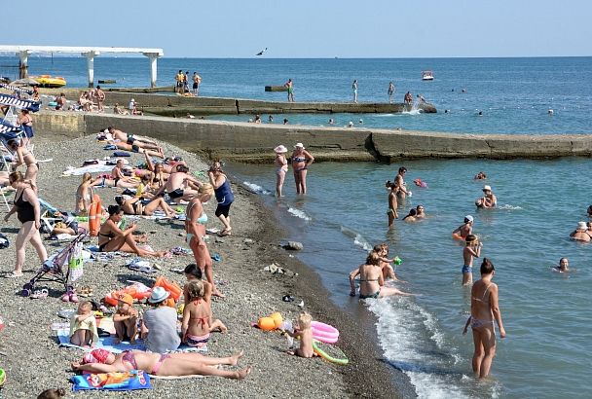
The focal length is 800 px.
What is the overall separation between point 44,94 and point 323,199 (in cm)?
2342

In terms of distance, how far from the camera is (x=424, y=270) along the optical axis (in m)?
15.1

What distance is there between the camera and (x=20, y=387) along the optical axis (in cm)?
743

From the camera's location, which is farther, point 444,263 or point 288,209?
point 288,209

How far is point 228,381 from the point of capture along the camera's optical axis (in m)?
8.33

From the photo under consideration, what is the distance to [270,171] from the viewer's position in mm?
26594

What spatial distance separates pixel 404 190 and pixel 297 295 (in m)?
9.97

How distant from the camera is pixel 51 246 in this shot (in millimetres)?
12750

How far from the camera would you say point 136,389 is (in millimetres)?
7773

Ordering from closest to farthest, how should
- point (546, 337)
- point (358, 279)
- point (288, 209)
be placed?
1. point (546, 337)
2. point (358, 279)
3. point (288, 209)

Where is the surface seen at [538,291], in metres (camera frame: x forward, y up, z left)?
(13.82, -1.59, -4.20)

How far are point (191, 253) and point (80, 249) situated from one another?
3.53 meters

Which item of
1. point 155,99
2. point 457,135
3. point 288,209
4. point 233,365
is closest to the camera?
point 233,365

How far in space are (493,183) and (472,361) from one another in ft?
53.0

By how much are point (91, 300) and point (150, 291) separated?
30.0 inches

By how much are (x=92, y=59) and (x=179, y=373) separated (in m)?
46.0

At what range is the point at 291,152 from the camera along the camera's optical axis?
27609mm

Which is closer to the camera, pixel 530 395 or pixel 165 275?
pixel 530 395

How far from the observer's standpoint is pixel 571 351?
11008 millimetres

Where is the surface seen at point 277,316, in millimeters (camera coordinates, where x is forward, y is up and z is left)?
(10594, -1556, 239)

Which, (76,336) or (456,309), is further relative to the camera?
(456,309)

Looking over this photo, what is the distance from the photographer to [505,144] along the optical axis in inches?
1156

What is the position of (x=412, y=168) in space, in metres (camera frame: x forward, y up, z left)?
(27.45, 1.05, -4.00)
